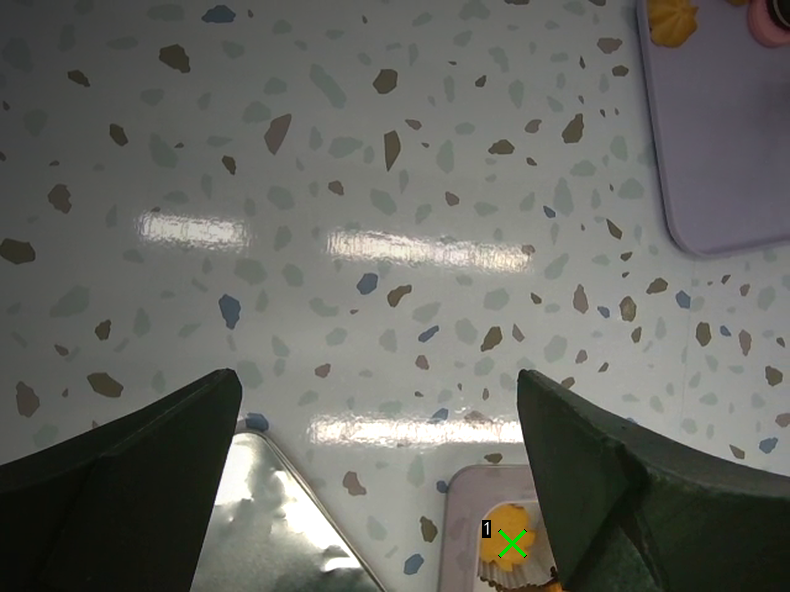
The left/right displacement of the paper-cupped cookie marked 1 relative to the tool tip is 81 mm to the right.
